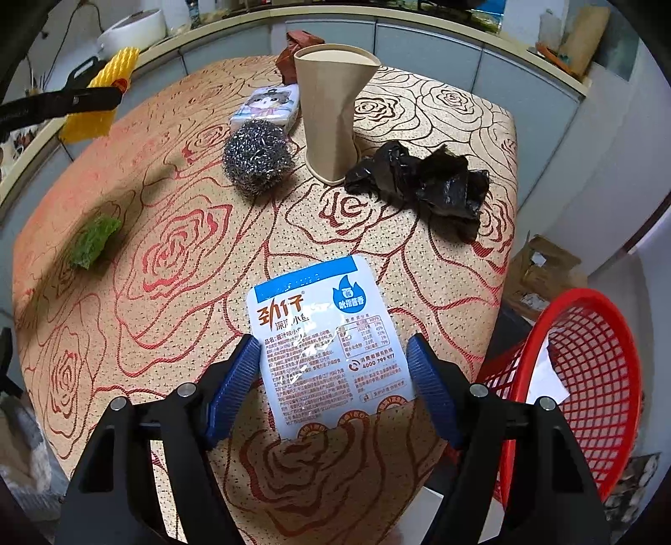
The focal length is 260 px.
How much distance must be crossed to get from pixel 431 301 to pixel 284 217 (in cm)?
10.1

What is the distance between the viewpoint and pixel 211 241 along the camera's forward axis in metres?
0.15

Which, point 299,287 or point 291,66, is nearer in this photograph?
point 299,287

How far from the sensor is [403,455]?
94 millimetres

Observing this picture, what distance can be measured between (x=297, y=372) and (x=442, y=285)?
0.09m

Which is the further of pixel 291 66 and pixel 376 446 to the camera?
pixel 291 66

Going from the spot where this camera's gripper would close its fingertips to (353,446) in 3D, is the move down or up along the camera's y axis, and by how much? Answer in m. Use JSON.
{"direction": "down", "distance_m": 0.040}

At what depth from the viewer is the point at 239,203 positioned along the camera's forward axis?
0.17 meters

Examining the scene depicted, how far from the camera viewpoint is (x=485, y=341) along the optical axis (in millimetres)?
119

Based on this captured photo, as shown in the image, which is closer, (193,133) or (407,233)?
(407,233)

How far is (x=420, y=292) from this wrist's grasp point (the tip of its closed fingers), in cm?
5.3

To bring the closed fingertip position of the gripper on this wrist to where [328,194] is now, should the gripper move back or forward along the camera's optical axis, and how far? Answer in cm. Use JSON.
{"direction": "forward", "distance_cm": 3.8}

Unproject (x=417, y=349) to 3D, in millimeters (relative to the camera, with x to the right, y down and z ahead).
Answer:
(37, 33, 106)

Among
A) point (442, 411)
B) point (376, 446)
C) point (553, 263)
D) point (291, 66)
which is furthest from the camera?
point (553, 263)

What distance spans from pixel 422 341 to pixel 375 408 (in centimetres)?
3.8

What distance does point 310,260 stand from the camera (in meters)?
0.14

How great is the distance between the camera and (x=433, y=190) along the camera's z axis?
5.09 inches

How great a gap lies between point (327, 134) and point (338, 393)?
5.62 inches

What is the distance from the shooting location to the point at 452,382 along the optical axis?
7.9 centimetres

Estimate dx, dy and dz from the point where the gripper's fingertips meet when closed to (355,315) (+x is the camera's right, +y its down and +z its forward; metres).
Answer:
(0.010, -0.017, -0.005)

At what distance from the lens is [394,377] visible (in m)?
0.11

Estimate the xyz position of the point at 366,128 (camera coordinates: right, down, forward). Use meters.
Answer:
(0.031, -0.135, 0.209)

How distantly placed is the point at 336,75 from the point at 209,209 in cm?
12.2

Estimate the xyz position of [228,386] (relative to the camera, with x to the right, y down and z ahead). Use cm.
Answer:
(-3.7, 3.9, 8.1)

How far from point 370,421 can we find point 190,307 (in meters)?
0.11

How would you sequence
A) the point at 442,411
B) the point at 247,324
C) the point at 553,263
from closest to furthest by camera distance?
the point at 442,411 < the point at 247,324 < the point at 553,263

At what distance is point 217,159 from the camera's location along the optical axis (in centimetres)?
19.5
